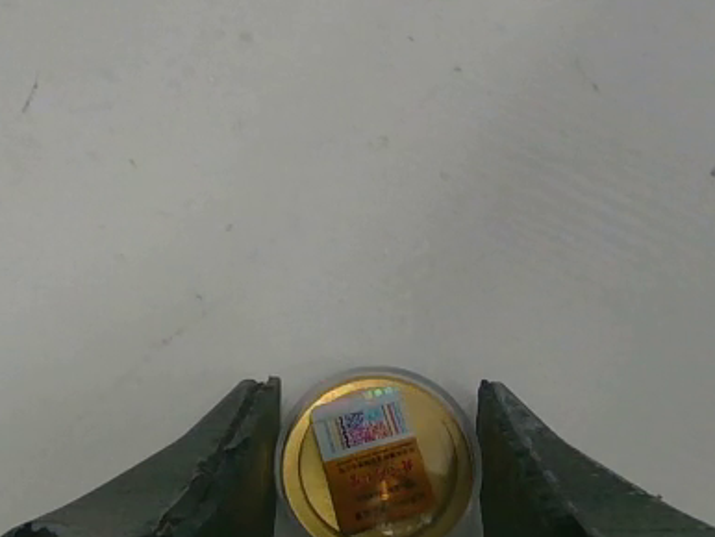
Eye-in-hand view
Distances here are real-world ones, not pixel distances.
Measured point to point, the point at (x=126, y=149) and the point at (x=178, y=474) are 110 mm apart.
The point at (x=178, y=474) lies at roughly 93 mm from the camera.
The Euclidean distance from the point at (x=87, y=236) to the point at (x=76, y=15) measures 68 mm.
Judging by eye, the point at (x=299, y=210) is 175 mm from the camera.
